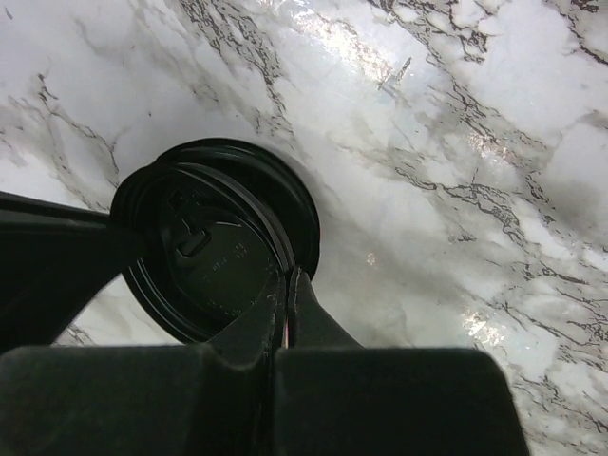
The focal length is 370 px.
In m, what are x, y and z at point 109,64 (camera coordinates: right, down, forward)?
(-0.102, -0.086, 0.191)

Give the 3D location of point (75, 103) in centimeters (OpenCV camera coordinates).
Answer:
(-12.7, -7.0, 20.3)

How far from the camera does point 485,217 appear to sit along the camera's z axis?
0.17 m

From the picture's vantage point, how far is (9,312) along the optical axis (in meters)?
0.13

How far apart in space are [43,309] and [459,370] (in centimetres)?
15.4

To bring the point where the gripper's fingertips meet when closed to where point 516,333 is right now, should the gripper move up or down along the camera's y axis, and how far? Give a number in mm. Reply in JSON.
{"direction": "down", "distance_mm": 34}

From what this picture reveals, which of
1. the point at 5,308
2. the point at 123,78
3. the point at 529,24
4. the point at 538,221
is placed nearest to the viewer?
the point at 5,308

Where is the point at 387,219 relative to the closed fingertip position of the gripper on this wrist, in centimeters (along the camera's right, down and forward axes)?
(4.6, -2.5, 3.7)

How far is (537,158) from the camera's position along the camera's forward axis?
0.533 feet

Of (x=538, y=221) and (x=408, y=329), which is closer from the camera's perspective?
(x=538, y=221)

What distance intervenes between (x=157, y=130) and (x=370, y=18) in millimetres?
120

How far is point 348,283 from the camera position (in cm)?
20.2

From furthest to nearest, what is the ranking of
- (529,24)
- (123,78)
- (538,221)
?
(123,78) > (538,221) > (529,24)

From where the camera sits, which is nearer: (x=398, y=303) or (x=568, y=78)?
(x=568, y=78)

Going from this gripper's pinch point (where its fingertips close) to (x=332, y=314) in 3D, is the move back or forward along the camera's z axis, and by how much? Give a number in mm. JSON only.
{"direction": "forward", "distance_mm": 61}

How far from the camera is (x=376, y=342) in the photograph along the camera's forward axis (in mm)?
209

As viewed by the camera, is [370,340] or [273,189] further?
[370,340]

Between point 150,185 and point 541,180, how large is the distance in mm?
172

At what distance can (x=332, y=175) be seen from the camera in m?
0.18

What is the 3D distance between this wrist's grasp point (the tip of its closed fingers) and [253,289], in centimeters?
2.6

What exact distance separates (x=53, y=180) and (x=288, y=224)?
6.13 inches

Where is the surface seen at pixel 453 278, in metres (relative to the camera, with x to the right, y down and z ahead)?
(0.074, 0.025, 0.188)

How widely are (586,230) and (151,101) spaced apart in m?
0.22

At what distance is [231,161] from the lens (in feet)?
0.54

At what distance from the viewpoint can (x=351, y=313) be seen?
20.7 cm

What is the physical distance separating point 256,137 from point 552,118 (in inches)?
5.24

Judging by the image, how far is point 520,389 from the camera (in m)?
0.20
